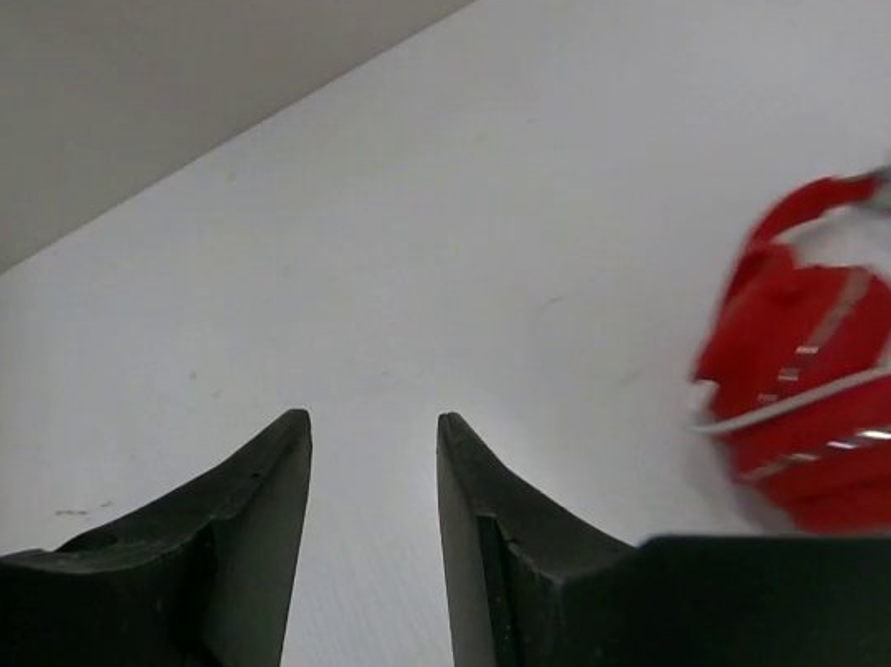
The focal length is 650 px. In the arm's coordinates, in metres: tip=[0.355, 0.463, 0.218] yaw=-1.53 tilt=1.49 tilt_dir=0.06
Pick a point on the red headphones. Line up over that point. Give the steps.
Red headphones: pixel (812, 367)
Where the gripper would land: (491, 613)
Error right in the picture ~ 0.137 m
Error up in the picture ~ 0.061 m
Picture right, in the arm's axes = (cos(yaw), sin(yaw)) = (cos(-1.53), sin(-1.53)) = (0.041, -0.999)
Picture up, in the arm's axes = (-sin(yaw), cos(yaw)) = (0.999, 0.041)
Move = error right * picture right + error up * picture up = 0.137 * (0.041, -0.999) + 0.061 * (0.999, 0.041) = (0.067, -0.134) m
New position = tip + move = (0.355, 0.463) + (0.067, -0.134) = (0.422, 0.329) m
Length of the move = sqrt(0.067**2 + (-0.134)**2) = 0.150 m
Lined up already (within 0.02 m)? 0.150 >= 0.02, so no
